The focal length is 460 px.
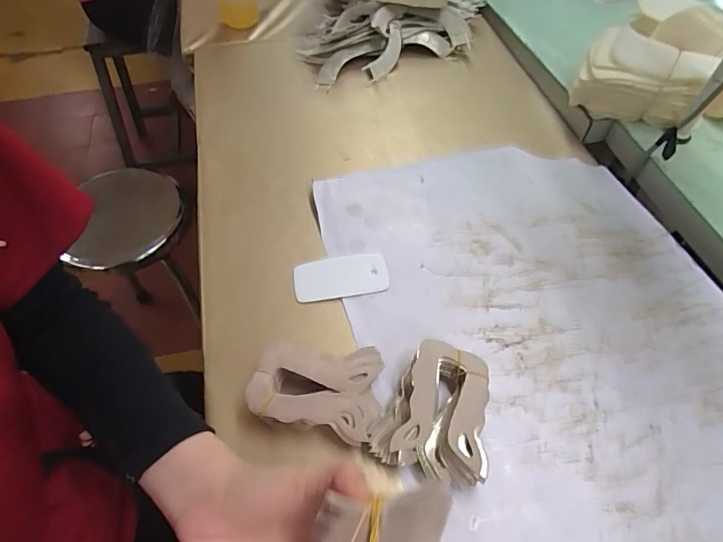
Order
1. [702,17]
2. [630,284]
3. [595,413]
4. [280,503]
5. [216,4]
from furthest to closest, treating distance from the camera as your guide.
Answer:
[216,4]
[702,17]
[630,284]
[595,413]
[280,503]

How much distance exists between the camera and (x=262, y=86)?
28.55 inches

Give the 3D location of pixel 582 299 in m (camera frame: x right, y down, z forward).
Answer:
(0.234, 0.031, 0.497)

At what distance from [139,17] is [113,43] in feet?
0.44

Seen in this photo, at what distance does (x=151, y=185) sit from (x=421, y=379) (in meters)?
0.75

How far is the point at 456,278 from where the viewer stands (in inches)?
20.16

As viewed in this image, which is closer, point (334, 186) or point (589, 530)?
point (589, 530)

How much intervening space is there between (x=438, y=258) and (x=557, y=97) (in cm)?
32.1

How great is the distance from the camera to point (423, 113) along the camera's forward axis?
0.66 meters

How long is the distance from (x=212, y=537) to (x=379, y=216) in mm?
384

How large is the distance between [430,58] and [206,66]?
367mm

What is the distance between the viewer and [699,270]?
1.705 feet

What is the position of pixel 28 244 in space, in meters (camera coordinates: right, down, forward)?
(-0.220, -0.018, 0.292)

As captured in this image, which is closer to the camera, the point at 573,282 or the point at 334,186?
the point at 573,282

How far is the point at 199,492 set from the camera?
28.0 cm

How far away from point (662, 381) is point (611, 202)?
23.3 cm

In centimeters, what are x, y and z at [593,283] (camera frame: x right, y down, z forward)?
(25.1, 1.4, 51.1)

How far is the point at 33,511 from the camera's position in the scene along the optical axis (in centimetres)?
31.3

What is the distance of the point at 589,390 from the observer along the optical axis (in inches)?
17.23

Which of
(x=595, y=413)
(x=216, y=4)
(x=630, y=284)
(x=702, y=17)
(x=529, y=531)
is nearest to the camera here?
(x=529, y=531)

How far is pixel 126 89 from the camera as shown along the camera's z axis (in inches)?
61.37

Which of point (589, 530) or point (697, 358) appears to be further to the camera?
point (697, 358)

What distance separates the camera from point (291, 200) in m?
0.58
